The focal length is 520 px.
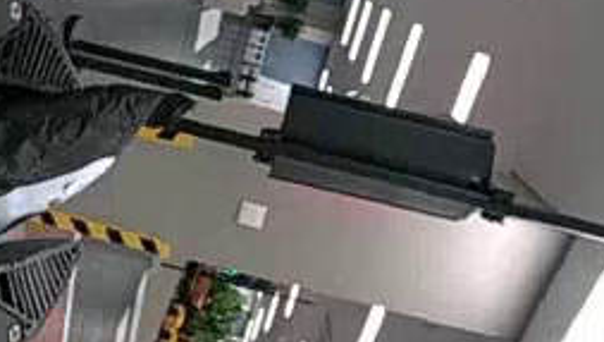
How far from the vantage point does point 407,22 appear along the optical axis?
6.89 meters

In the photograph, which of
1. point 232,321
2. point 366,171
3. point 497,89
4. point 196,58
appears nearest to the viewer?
point 366,171

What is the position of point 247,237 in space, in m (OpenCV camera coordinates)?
(-0.276, 0.329, 2.529)

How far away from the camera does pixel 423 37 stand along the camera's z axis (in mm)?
5906

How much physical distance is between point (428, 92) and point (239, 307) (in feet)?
18.36

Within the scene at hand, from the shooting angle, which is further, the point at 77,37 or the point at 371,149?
the point at 77,37

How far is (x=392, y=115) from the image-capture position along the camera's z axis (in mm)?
1736

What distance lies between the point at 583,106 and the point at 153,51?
317.0 cm

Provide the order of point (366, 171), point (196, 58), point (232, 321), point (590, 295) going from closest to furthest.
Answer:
1. point (366, 171)
2. point (590, 295)
3. point (196, 58)
4. point (232, 321)

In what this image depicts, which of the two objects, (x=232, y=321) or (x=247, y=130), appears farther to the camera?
(x=232, y=321)

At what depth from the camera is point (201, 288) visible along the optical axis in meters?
8.78

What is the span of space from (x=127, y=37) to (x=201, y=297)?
617.4 cm

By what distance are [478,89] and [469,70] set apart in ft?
1.02

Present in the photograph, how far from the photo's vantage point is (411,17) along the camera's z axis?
6658 mm

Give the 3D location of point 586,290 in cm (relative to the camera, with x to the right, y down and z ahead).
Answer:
(124.0, 52.7, 240.5)

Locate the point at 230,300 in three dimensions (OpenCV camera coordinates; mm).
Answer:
(-1294, 2302, 9128)

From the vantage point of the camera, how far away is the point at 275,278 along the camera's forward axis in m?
2.60

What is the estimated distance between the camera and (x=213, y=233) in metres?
2.52

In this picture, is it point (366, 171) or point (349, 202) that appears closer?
point (366, 171)

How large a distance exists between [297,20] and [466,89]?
7.39 meters

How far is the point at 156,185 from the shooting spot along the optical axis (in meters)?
2.44

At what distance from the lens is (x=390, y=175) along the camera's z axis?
5.471ft

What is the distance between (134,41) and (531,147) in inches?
108.55
